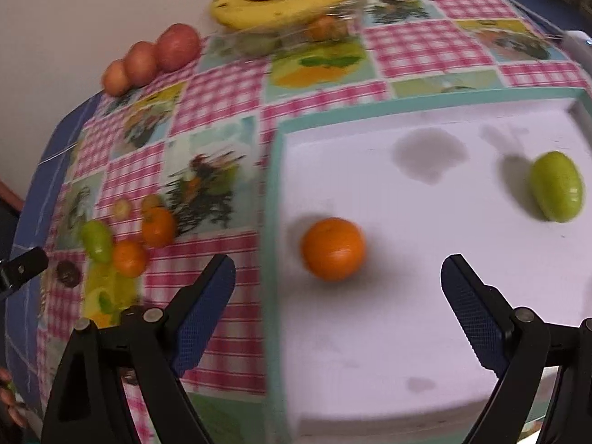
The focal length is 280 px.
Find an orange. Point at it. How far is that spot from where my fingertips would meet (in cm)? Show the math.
Where the fingertips would meet: pixel (338, 257), depth ≈ 12.9 cm
Orange: pixel (333, 249), depth ≈ 15.1 cm
Forward = object depth - fingertip depth = 15.1 - 12.9 = 2.2 cm
Right of the fingertips ≈ -0.3 cm
Down from the fingertips ≈ 0.1 cm
Straight-line distance = √(forward² + right² + down²) = √(2.2² + (-0.3)² + 0.1²) = 2.2 cm
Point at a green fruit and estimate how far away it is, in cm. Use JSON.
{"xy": [556, 185], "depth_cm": 13.9}
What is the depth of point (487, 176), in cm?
18.7
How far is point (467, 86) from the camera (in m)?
0.228
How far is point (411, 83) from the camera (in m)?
0.240
